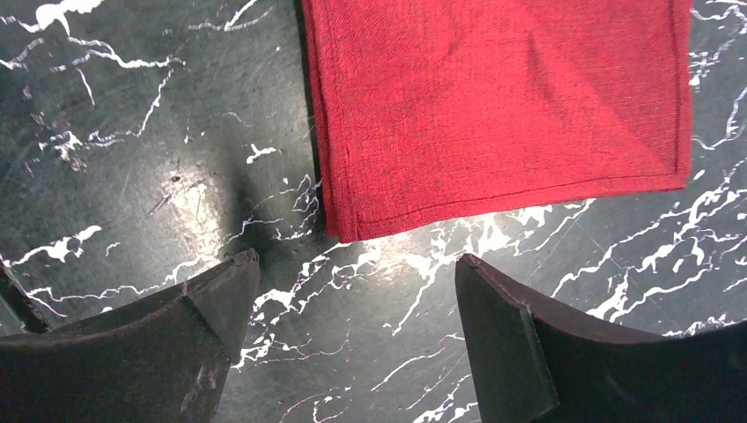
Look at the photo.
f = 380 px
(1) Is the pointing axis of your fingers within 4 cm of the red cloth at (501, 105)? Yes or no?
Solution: No
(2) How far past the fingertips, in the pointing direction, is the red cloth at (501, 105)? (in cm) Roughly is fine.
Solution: Approximately 11 cm
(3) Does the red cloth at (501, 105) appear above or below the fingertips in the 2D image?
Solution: Above
